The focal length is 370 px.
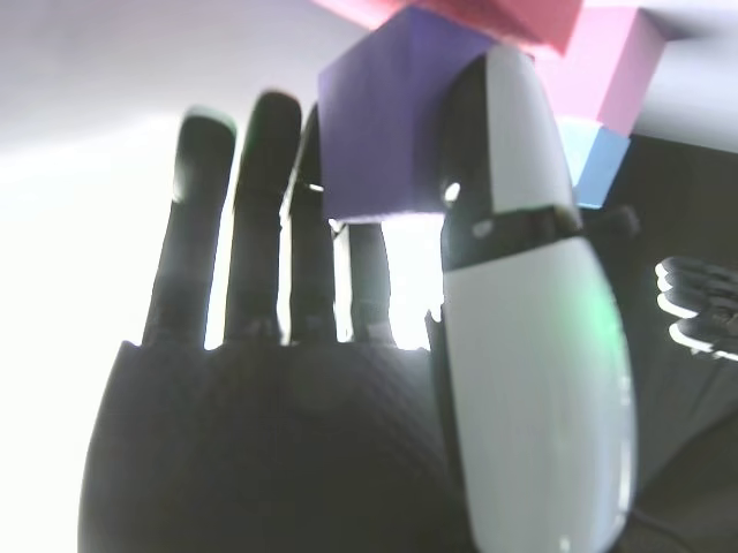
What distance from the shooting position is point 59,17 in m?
0.177

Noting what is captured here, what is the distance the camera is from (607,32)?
206 millimetres

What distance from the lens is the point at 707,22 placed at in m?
0.185

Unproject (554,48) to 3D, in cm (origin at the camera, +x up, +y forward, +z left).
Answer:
(7.6, 10.8, -5.6)

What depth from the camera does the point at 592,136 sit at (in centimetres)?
23.4

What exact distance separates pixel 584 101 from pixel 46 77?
313mm

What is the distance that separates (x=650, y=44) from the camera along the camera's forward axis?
218 millimetres

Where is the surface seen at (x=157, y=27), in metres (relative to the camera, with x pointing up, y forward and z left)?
(0.157, 0.203, 0.124)

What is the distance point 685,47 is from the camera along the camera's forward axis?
22.4 cm

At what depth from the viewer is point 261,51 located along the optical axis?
0.789 feet

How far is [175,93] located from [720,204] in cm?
70.5

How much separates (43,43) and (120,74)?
0.122 feet

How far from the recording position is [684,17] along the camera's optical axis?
189 mm

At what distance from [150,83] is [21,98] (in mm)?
67

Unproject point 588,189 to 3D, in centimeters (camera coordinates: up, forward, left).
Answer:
(7.8, 25.9, -15.7)

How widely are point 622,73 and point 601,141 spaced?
4.1 cm

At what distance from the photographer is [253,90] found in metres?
0.249

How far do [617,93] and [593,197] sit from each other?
7.2 cm
